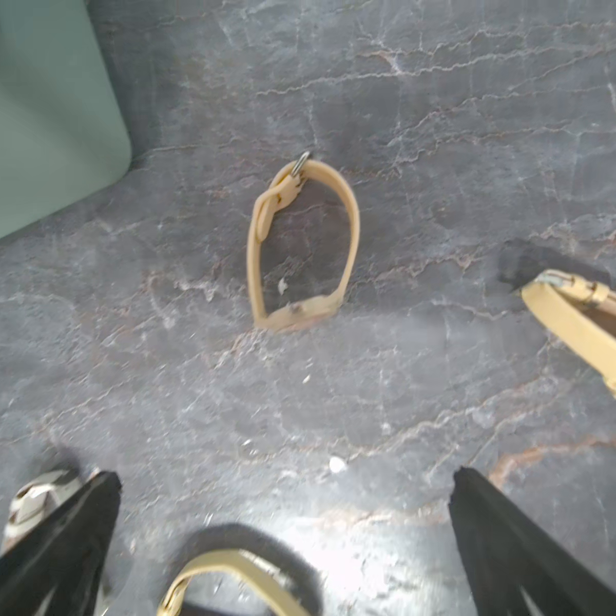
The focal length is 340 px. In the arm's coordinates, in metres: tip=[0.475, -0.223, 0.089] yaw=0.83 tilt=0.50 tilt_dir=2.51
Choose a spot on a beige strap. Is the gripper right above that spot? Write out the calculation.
Beige strap: pixel (229, 578)
Going straight down, the gripper lands at: (293, 412)
Offset right in the picture ≈ -0.034 m
Offset up in the picture ≈ -0.080 m
Picture right, in the arm's axes = (cos(yaw), sin(yaw)) = (cos(0.83), sin(0.83)) = (0.675, 0.738)
Picture up, in the arm's axes = (-sin(yaw), cos(yaw)) = (-0.738, 0.675)
Move = offset right · picture right + offset up · picture up = -0.034 · (0.675, 0.738) + (-0.080) · (-0.738, 0.675) = (0.036, -0.079) m
Goal = tip + move = (0.475, -0.223) + (0.036, -0.079) = (0.511, -0.302) m
Distance to move = √(0.036² + (-0.079)²) = 0.087 m
Lined up (within 0.02 m)? 0.087 ≥ 0.02, so no
